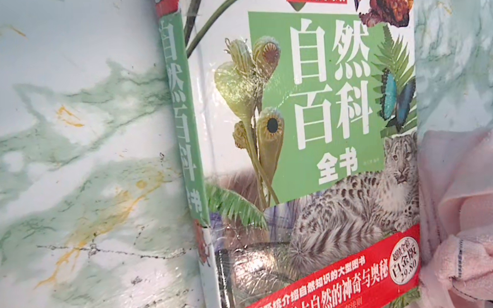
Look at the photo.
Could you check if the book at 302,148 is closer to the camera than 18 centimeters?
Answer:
No.
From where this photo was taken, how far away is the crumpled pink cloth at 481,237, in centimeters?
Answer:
24.5 centimeters.
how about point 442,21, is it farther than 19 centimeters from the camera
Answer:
Yes.
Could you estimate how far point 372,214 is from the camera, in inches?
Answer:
10.3 inches.
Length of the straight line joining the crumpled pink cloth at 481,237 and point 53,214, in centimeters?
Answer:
26.2 centimeters.
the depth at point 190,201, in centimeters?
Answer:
21.2 centimeters.
